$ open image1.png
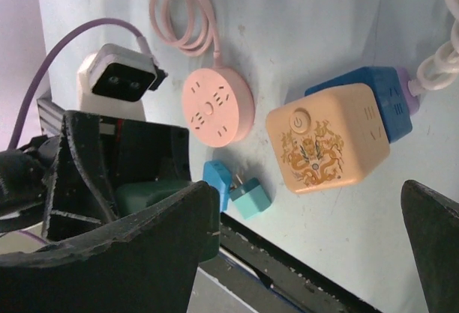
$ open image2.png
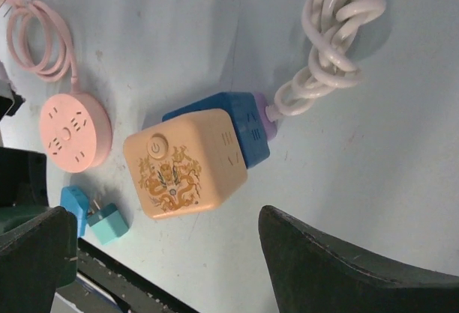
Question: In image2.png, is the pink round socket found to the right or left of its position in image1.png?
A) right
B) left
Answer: B

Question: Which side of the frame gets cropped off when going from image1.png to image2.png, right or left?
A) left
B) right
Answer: A

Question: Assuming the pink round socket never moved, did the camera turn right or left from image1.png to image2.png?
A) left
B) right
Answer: B

